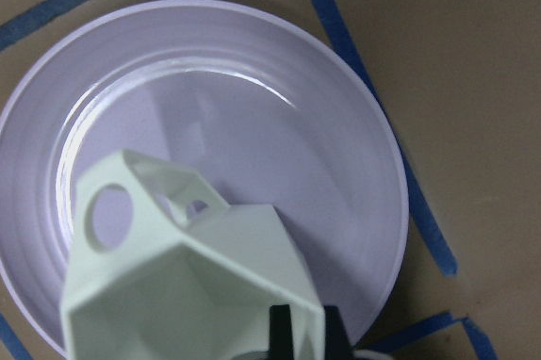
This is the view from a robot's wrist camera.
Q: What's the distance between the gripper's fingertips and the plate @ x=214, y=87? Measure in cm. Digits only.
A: 12.0
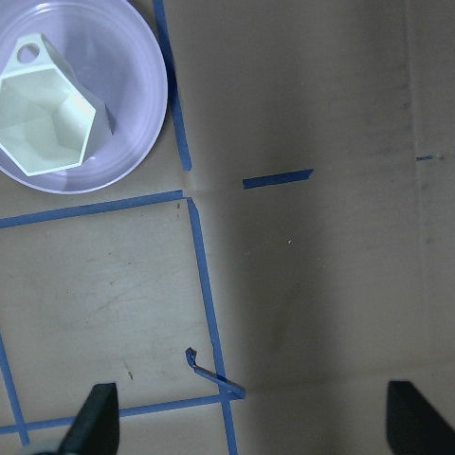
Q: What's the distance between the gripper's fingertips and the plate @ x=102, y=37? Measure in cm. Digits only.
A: 38.2
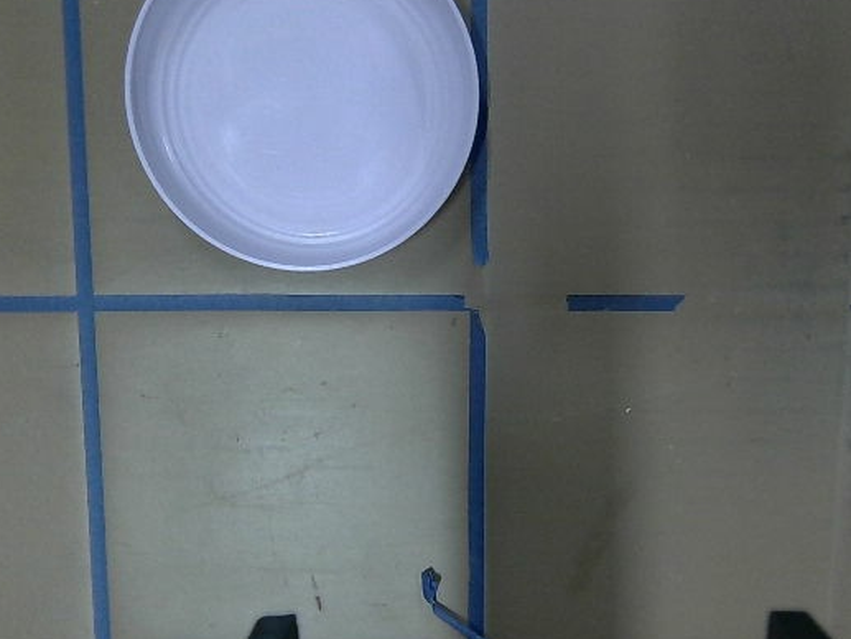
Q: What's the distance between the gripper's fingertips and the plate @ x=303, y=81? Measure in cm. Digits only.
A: 38.3
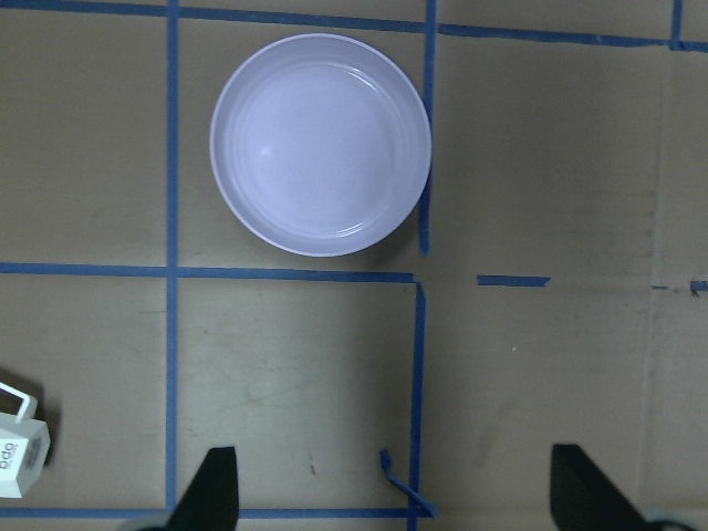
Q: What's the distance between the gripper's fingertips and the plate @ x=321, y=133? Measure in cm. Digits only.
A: 37.9
